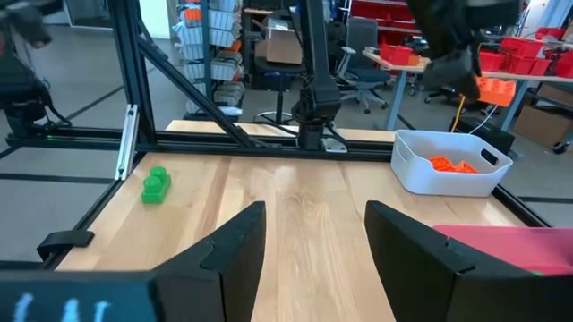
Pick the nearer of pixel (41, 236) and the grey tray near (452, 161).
pixel (41, 236)

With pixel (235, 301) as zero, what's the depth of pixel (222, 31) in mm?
2316

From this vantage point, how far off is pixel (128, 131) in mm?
549

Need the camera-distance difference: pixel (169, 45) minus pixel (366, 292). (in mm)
3331

